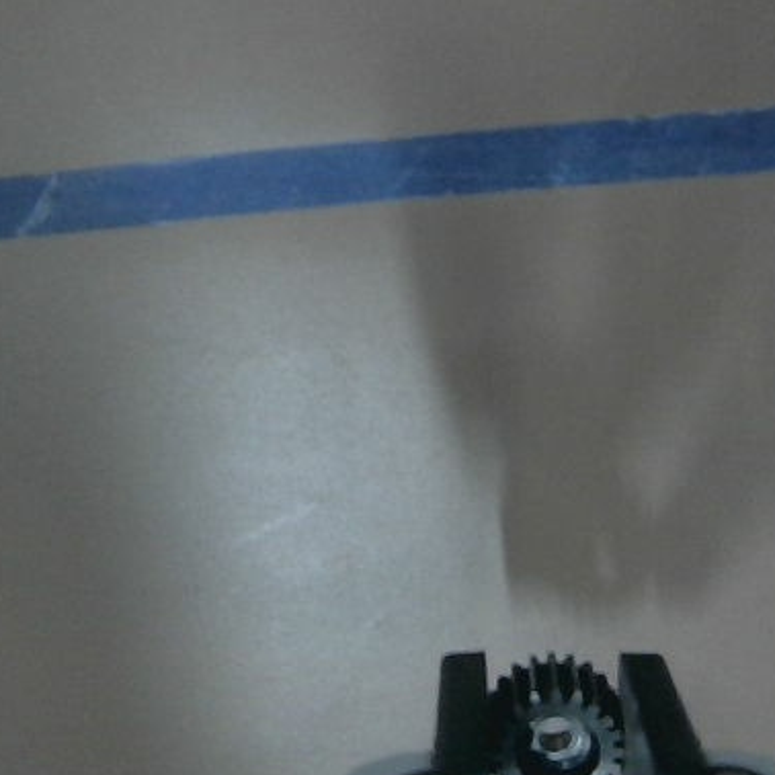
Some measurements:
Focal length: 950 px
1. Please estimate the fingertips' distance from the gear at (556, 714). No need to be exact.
1 centimeter
